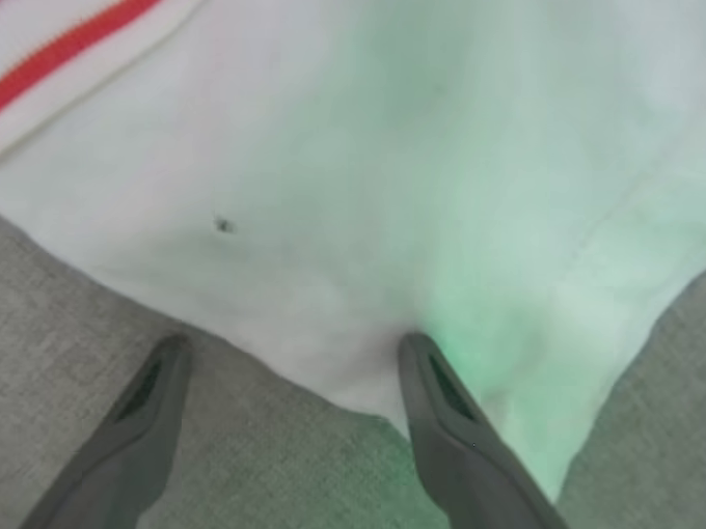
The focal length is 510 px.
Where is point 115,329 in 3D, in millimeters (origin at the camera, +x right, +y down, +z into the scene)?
(-50, 14, 103)

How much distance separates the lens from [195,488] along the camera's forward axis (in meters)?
0.112

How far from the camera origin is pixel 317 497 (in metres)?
0.121

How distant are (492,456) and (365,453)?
0.051m

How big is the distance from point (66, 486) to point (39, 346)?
0.045 m

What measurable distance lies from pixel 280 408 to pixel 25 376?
5.5 cm

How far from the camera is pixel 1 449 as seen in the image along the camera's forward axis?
0.323ft

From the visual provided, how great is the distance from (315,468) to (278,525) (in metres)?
0.016

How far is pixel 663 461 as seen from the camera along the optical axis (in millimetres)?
134

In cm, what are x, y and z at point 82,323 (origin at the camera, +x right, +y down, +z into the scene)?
(-5.6, 1.2, 10.1)

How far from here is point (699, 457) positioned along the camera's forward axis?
13.6cm

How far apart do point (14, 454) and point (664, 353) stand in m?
0.148

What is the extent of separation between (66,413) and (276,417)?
45mm

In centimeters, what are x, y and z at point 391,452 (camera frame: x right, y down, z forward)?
(0.9, 4.5, 12.4)

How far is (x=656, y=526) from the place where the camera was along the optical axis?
136mm

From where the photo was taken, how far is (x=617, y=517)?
5.23 inches

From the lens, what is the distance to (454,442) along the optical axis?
0.263 feet

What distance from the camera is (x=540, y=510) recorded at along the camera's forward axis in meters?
0.070
